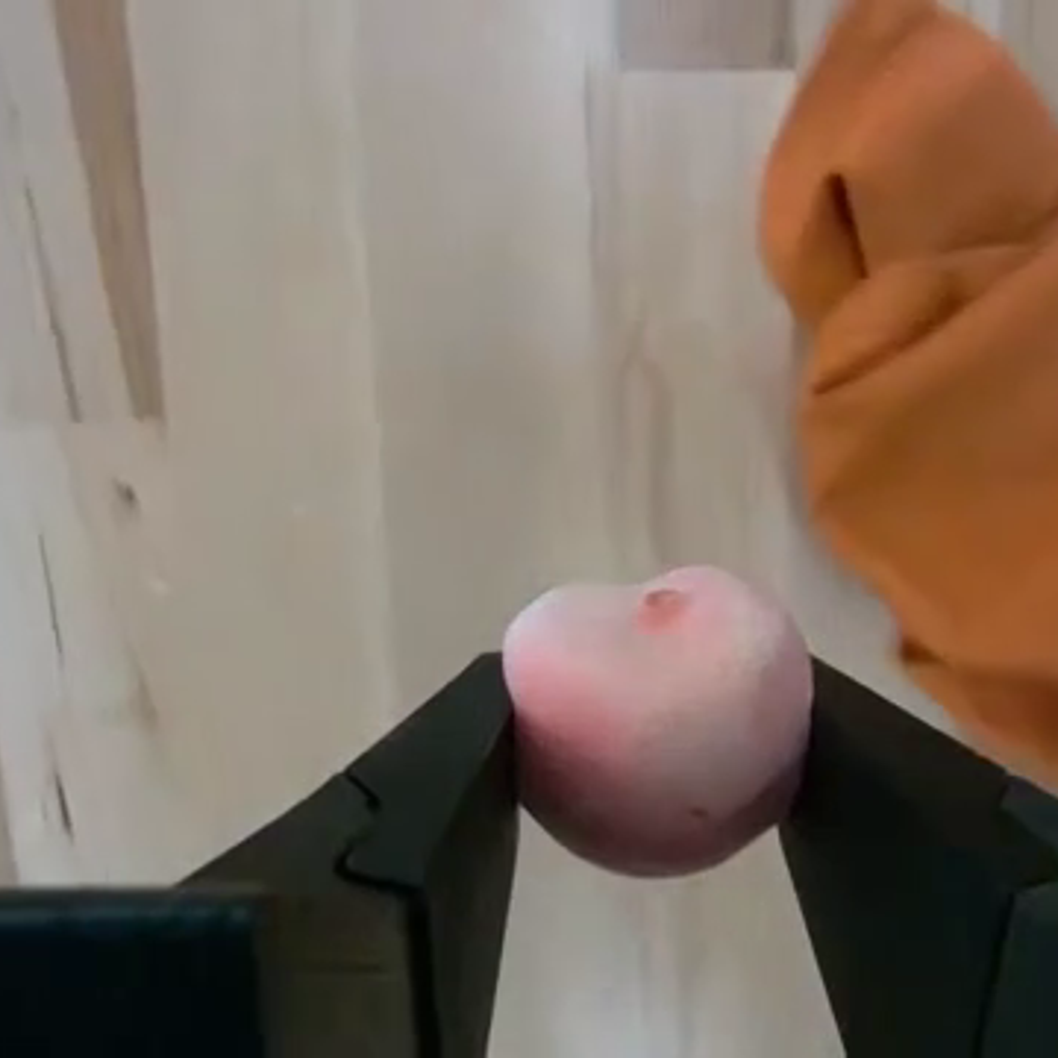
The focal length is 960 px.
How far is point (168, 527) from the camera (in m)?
0.204
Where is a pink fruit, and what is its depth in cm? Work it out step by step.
Position in the image: (656, 721)
Opposite edges: (644, 582), (687, 870)
Size in pixels = sqrt((687 - 644)**2 + (870 - 582)**2) = 291 px
True size ~ 2.8 cm
Depth = focal length * true size / size in pixels = 960 * 2.8 / 291 = 9.2 cm
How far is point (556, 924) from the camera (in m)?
0.232
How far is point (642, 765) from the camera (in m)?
0.087
